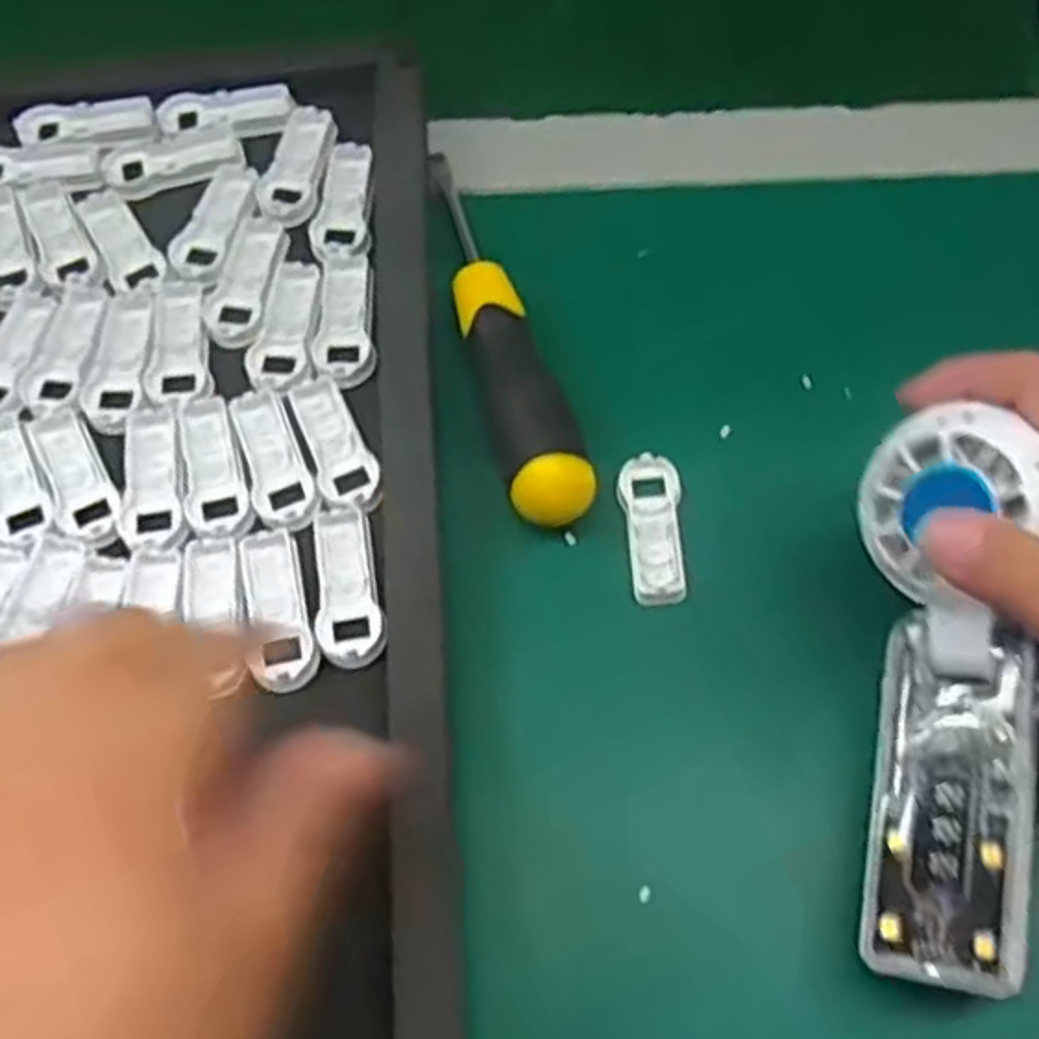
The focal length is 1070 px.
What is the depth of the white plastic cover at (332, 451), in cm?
39.9
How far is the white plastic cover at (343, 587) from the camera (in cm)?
37.4
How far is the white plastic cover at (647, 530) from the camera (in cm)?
39.4
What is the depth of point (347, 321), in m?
0.416
